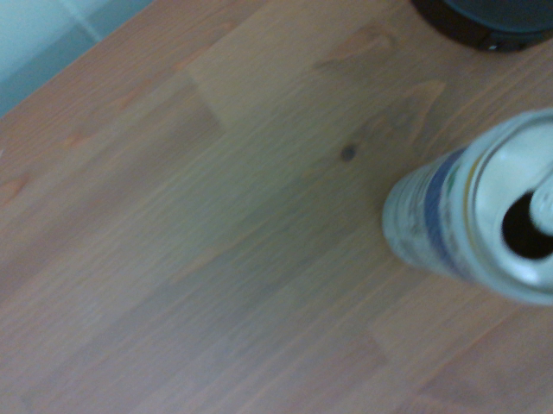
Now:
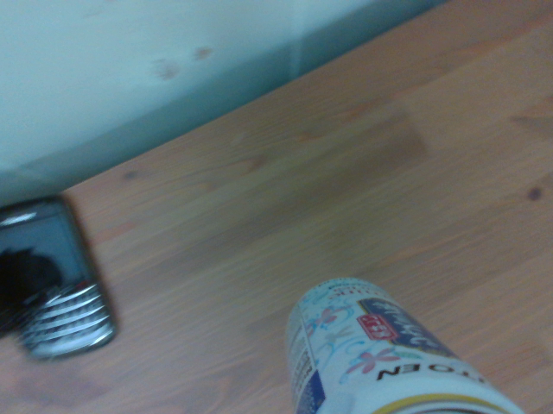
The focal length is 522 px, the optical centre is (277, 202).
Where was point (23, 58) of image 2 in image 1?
out of view
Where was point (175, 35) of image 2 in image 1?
out of view
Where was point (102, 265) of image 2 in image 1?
out of view
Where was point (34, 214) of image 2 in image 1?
out of view
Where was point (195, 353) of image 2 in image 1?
out of view
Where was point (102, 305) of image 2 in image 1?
out of view
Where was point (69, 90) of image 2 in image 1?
out of view
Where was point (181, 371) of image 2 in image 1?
out of view
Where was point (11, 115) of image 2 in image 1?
out of view
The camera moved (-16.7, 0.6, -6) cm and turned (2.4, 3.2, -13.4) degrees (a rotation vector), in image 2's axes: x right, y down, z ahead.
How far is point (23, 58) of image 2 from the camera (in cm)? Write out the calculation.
Match in image 1: out of view, so can't triangulate
Depth: about 30.5 cm
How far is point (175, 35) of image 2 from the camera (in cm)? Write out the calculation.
Match in image 1: out of view, so can't triangulate
Depth: about 35.2 cm
